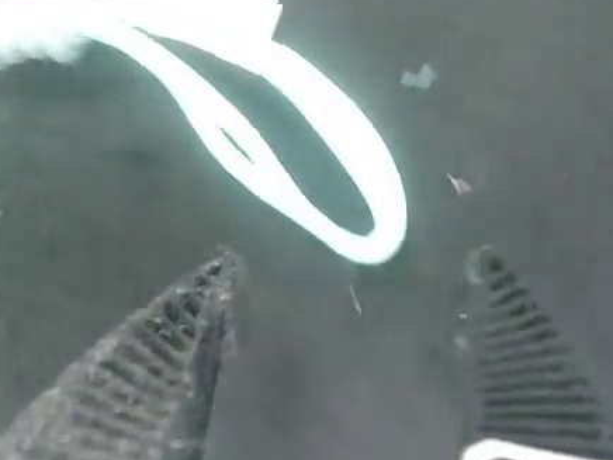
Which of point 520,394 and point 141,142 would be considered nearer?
point 520,394

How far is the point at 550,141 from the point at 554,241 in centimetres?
2.8

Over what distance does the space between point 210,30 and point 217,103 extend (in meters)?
0.019

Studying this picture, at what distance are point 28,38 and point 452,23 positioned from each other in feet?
0.361

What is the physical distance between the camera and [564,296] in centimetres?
18.5

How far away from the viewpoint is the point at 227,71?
16.6cm

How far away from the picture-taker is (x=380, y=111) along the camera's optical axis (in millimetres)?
172

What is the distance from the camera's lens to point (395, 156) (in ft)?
0.572

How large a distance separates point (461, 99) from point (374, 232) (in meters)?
0.044

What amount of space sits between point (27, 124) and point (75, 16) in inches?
1.21

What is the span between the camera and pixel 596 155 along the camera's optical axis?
0.592 ft

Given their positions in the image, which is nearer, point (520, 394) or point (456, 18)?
point (520, 394)

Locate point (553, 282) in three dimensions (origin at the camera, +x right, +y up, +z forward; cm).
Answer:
(7.0, -1.5, 18.4)

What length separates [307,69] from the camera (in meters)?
0.166

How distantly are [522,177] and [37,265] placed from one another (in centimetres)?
13.3

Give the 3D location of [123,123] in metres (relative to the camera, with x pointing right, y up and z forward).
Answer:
(-0.048, 0.028, 0.165)

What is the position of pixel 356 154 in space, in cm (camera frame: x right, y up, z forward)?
(1.3, 2.0, 16.9)

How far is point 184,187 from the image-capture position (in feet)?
0.553

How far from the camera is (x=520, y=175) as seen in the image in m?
0.179

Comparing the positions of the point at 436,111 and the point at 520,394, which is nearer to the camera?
the point at 520,394

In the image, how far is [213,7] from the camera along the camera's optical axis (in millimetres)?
163
